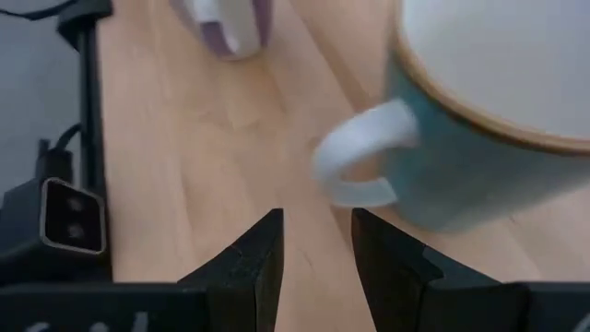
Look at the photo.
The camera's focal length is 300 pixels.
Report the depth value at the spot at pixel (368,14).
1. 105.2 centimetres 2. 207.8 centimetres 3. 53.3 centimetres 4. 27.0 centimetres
4. 27.0 centimetres
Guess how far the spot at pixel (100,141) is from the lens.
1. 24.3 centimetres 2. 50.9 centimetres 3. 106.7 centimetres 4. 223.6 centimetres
1. 24.3 centimetres
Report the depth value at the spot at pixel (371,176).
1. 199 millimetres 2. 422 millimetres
1. 199 millimetres
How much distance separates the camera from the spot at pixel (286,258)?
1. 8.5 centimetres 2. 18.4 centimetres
2. 18.4 centimetres
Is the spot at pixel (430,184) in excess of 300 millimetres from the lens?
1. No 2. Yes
1. No
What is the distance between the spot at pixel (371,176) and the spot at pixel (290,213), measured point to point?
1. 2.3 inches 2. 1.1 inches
1. 2.3 inches
